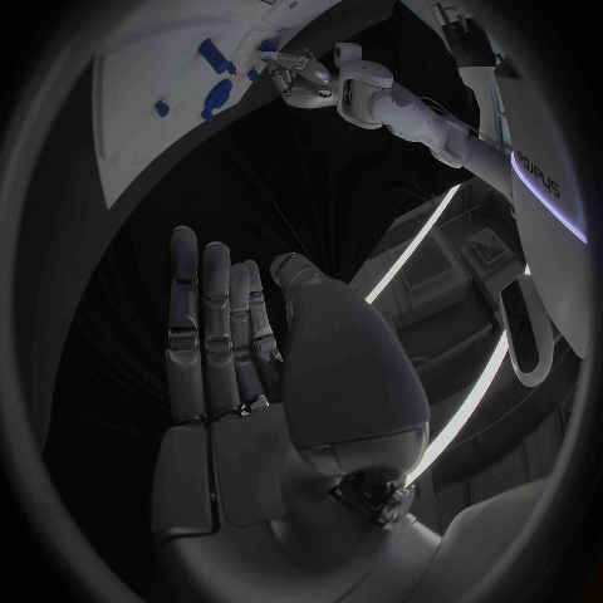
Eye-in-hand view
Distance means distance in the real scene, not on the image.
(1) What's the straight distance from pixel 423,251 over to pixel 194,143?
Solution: 2700 millimeters
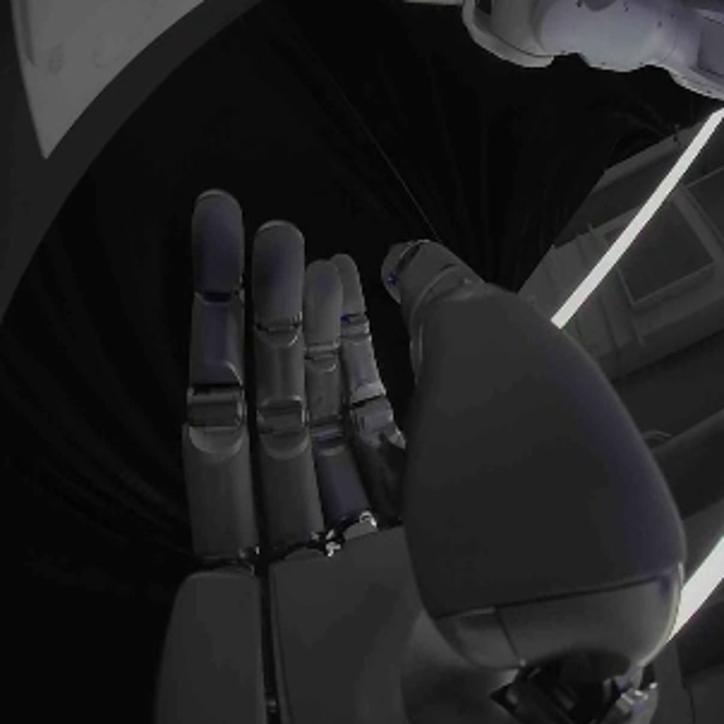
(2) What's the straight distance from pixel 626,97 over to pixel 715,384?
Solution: 1680 millimeters
